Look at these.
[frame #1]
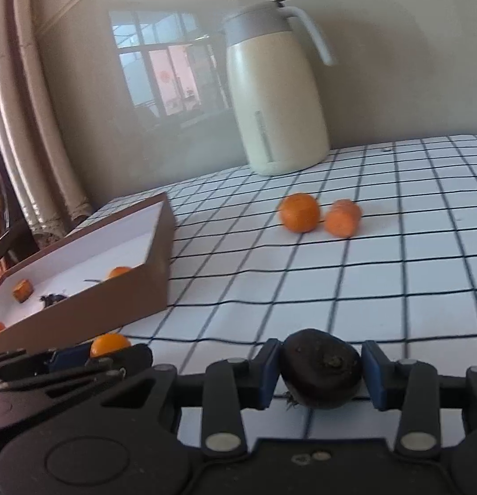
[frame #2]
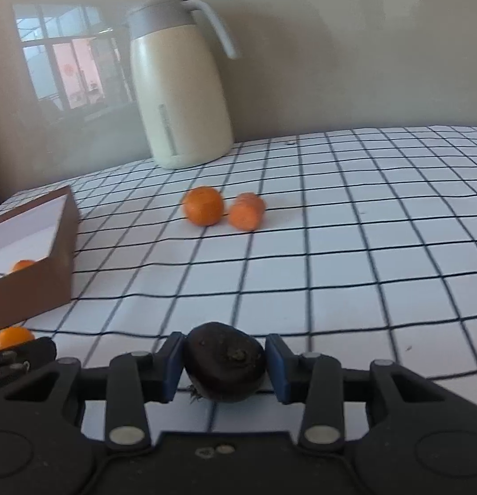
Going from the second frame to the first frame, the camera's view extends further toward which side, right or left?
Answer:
Left.
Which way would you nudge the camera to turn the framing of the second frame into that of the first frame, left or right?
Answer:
Left.
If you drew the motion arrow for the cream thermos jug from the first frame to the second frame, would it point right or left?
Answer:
Left.
